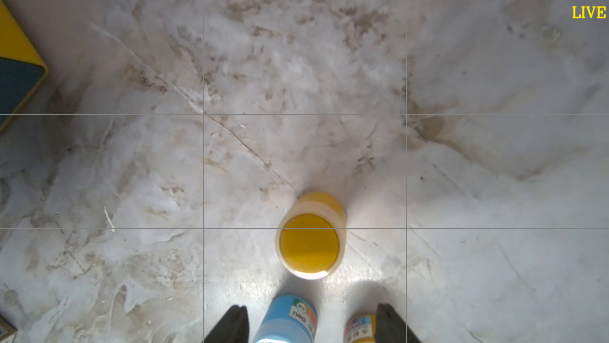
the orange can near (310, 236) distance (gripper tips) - 3.1 cm
